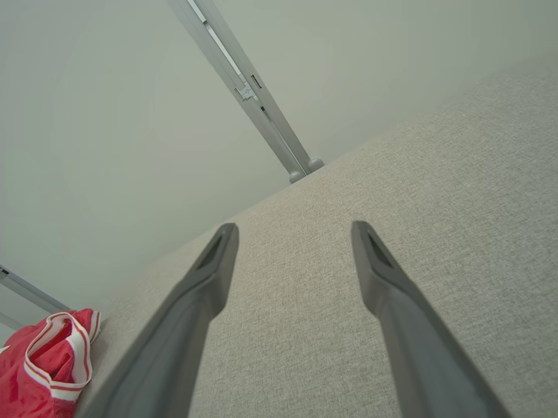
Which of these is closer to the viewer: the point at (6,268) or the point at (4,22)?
The point at (4,22).

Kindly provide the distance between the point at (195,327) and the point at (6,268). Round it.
Around 119 cm.

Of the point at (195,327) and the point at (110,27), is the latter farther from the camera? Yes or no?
Yes.

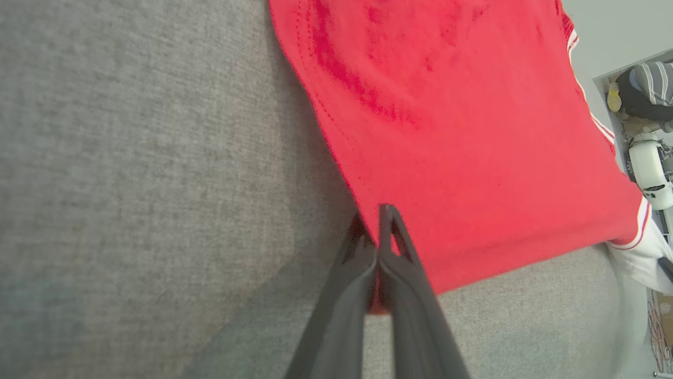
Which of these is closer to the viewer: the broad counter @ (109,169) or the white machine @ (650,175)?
The broad counter.

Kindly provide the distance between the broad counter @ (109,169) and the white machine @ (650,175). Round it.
Around 304 cm.

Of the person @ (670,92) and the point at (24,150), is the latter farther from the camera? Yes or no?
No.

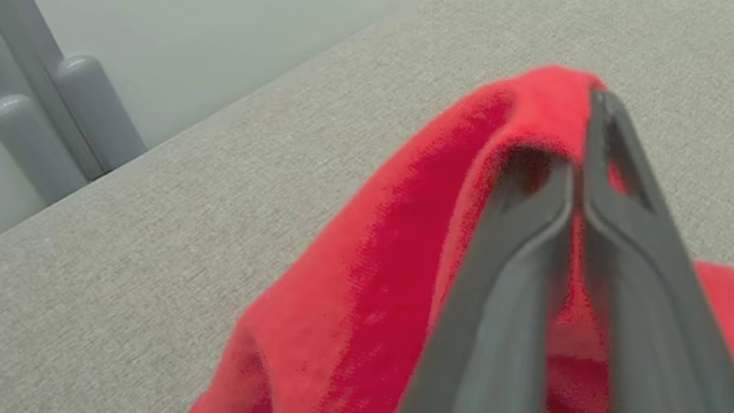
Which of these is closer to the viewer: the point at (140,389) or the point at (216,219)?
The point at (140,389).

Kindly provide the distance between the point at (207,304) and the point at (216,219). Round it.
Around 5 cm.

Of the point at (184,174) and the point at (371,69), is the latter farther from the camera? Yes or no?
Yes.

